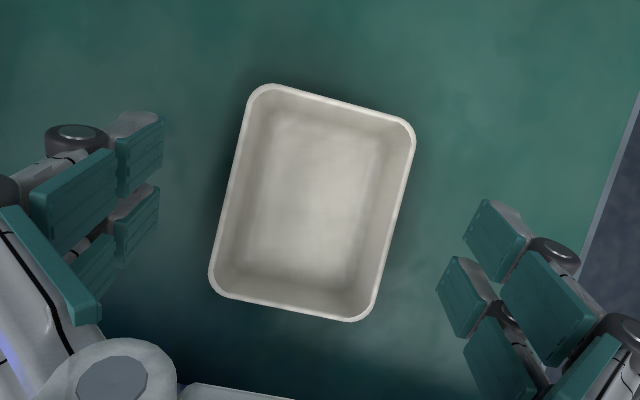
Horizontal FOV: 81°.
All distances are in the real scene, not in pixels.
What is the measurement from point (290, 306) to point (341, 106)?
0.095m

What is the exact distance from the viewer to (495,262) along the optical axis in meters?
0.129

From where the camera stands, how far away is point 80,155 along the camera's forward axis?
9.3 cm

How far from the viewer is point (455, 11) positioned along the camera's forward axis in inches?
7.90

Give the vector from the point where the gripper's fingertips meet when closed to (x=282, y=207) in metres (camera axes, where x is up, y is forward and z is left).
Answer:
(0.001, 0.049, 0.018)

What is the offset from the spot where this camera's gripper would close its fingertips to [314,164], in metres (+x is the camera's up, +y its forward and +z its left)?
(0.024, 0.049, 0.001)

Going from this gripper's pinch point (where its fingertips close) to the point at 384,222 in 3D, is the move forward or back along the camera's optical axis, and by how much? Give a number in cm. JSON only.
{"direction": "forward", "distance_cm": 3.3}

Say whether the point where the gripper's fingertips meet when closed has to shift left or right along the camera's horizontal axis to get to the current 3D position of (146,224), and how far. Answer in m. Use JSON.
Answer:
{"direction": "left", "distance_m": 0.062}

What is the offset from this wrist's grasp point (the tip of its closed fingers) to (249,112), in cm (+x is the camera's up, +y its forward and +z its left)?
(4.4, 1.7, 3.0)

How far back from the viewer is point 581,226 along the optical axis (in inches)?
8.63

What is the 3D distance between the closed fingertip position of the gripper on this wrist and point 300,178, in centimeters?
5.2

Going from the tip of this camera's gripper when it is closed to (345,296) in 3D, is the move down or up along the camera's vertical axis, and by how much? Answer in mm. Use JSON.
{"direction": "down", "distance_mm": 45}

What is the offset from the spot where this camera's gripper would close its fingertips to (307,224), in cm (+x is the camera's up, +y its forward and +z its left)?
(-0.8, 5.2, 0.5)

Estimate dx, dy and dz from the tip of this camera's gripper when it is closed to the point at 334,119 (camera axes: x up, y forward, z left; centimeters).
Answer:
(4.5, 3.8, -0.9)

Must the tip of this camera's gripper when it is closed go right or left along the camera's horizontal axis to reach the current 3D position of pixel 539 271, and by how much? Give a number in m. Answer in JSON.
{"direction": "right", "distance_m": 0.065}

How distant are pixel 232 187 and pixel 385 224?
0.243 feet

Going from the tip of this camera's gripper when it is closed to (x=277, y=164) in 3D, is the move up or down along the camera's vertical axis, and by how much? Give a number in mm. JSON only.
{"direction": "up", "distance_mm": 24}

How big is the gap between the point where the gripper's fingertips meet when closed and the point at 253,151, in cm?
5.5

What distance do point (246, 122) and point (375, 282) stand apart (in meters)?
0.095

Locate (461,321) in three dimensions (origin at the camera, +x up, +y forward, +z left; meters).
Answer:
(-0.046, 0.141, -0.053)
